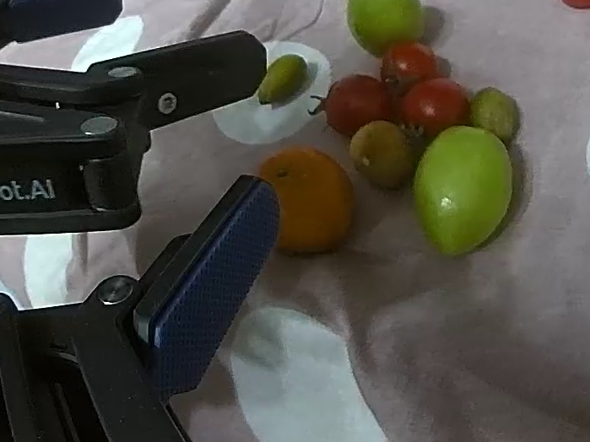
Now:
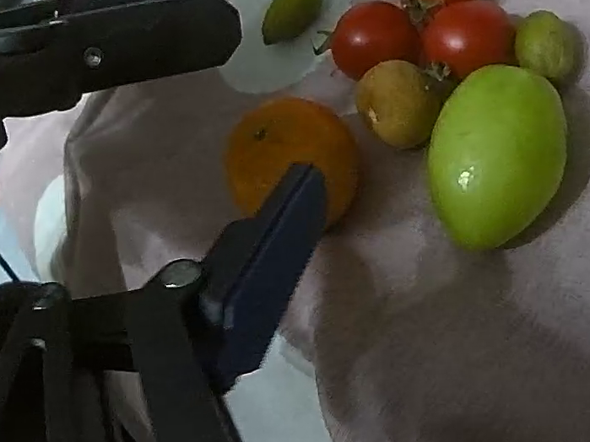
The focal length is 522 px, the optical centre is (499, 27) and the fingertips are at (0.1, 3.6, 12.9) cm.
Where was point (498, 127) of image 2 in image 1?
[465, 169]
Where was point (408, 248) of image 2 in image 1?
[397, 257]
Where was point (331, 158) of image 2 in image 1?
[337, 193]
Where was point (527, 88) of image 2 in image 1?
[484, 142]
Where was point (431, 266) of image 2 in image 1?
[417, 268]
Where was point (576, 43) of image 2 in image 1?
[516, 111]
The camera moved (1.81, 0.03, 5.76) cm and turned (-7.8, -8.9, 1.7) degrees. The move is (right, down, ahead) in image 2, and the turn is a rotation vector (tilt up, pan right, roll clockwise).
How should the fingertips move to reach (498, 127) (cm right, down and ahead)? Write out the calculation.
Same point in image 1: (465, 169)
Lens distortion: small
Without the rotation = (465, 169) rotated by (7.8, 8.9, -1.7) degrees = (549, 95)
Disparity in x = 549 − 498 = 51 px
Pixels from centre = 549 − 499 = 50 px
Depth = (focal length × move right − pixels from centre × move ahead) ÷ disparity = (522 × 1.81 − 50 × 5.76) ÷ 51 = (944.82 − 288) ÷ 51 = 656.82 ÷ 51 = 12.9 cm
Right of the camera = (x − centre x) × depth ÷ focal length = (498 − 499) × 12.9 ÷ 522 = 0.0 cm
Down from the camera = (y − centre y) × depth ÷ focal length = (127 − 27) × 12.9 ÷ 522 = 2.5 cm
From the fingertips = (right, down, depth) − fingertips = (0.0, 2.5, 12.9) − (0.1, 3.6, 12.9) = (-0.1, -1.1, 0.0) cm
Between the fingers? maybe
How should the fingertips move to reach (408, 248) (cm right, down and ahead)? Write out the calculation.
Same point in image 1: (397, 257)
Lens distortion: noticeable, but triangulation still works here
Without the rotation = (397, 257) rotated by (7.8, 8.9, -1.7) degrees = (488, 175)
Disparity in x = 488 − 408 = 80 px
Pixels from centre = 488 − 499 = -11 px
Depth = (focal length × move right − pixels from centre × move ahead) ÷ disparity = (522 × 1.81 − (-11) × 5.76) ÷ 80 = (944.82 − (-63.36)) ÷ 80 = 1008.18 ÷ 80 = 12.6 cm
Right of the camera ≈ -2.4 cm
Down from the camera ≈ 5.7 cm
From the fingertips = (right, down, depth) − fingertips = (-2.4, 5.7, 12.6) − (0.1, 3.6, 12.9) = (-2.5, 2.1, -0.3) cm
Between the fingers? no
